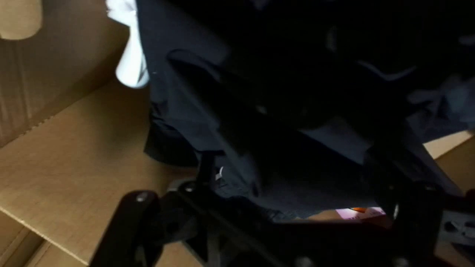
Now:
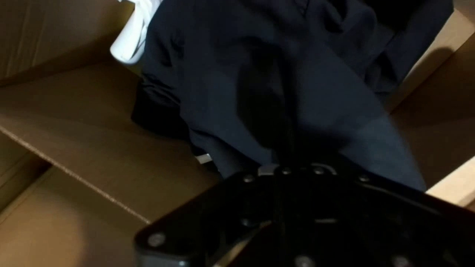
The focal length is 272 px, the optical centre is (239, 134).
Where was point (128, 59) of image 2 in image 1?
[135, 83]
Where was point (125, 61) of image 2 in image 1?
[133, 85]
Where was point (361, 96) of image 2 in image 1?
moved
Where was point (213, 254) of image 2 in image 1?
on the gripper
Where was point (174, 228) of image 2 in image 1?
on the gripper
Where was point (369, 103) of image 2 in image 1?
moved
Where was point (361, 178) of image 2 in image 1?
on the gripper
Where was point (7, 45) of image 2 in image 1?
out of view
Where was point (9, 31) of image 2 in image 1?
out of view
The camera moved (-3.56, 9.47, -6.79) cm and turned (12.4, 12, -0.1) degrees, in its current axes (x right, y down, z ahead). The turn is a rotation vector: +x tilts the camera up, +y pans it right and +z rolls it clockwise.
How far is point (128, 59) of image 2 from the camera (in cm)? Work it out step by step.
In image 1: (135, 83)
Lens distortion: small
With the camera's turn undone = (135, 83) rotated by (-12.4, -12, 0.1) degrees = (66, 140)
Shift in y = 140 - 59 = 81 px
Pixels from centre = 140 - 134 = 6 px
Depth = (focal length * move down - pixels from centre * move ahead) / shift = (272 * 9.47 - 6 * (-6.79)) / 81 = (2575.84 - (-40.74)) / 81 = 2616.58 / 81 = 32.3 cm
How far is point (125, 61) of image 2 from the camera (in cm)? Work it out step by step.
In image 1: (133, 85)
Lens distortion: small
With the camera's turn undone = (133, 85) rotated by (-12.4, -12, 0.1) degrees = (63, 142)
Shift in y = 142 - 61 = 81 px
Pixels from centre = 142 - 134 = 8 px
Depth = (focal length * move down - pixels from centre * move ahead) / shift = (272 * 9.47 - 8 * (-6.79)) / 81 = (2575.84 - (-54.32)) / 81 = 2630.16 / 81 = 32.5 cm
